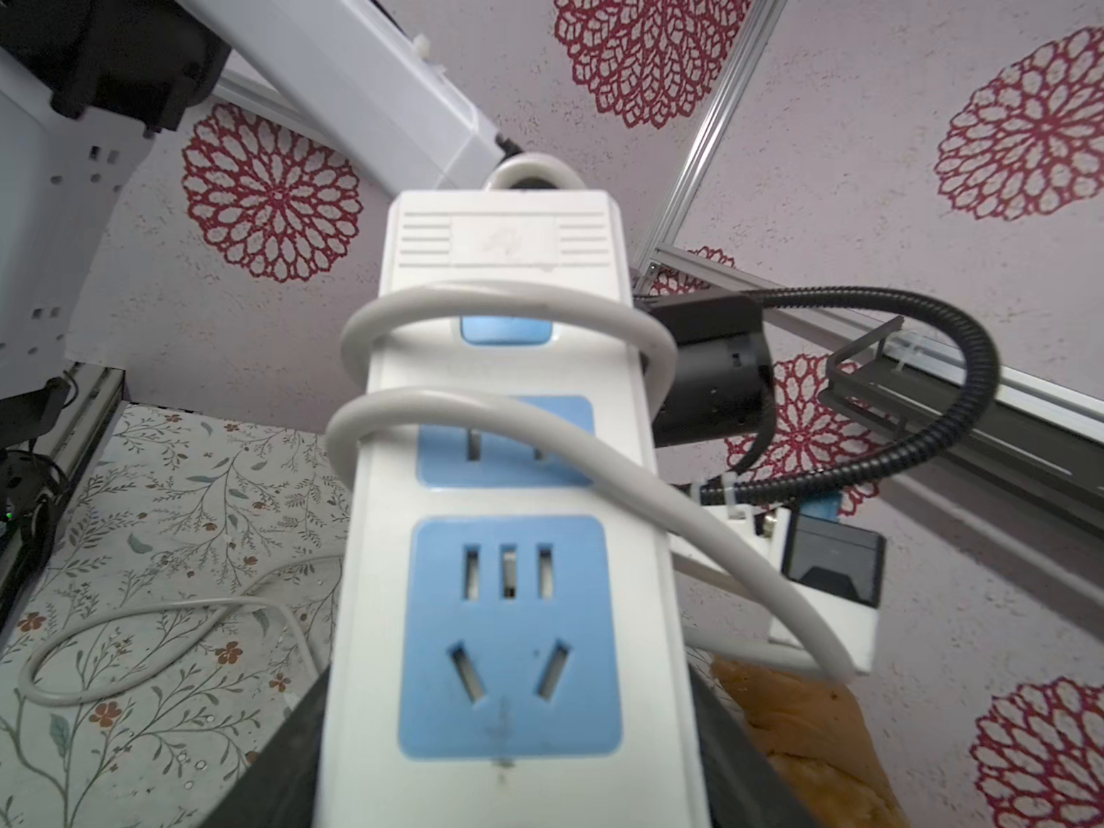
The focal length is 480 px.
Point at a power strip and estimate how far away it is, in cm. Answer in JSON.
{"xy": [510, 737], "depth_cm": 7.8}
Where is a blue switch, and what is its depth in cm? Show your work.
Location: (481, 330)
Endpoints: (461, 331), (552, 331)
Size in the image = 552 - 461 = 91 px
True size ~ 2.1 cm
Distance = focal length * true size / size in the image = 480 * 2.1 / 91 = 11.1 cm
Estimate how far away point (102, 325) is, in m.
0.618
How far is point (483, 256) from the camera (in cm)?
11.3
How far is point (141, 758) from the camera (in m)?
0.300
